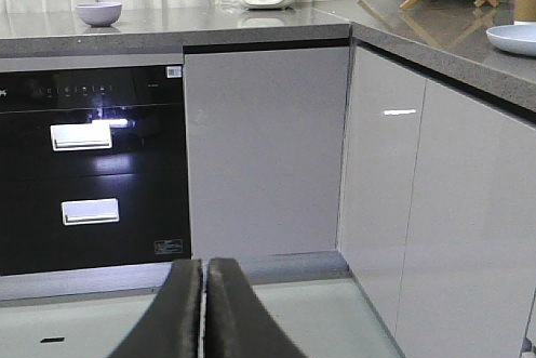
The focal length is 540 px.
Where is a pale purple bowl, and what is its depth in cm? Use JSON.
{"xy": [99, 13], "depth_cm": 148.1}
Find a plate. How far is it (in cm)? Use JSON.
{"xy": [526, 43], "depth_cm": 88.8}
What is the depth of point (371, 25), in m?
1.337
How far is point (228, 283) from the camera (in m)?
0.104
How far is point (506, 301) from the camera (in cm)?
84.7
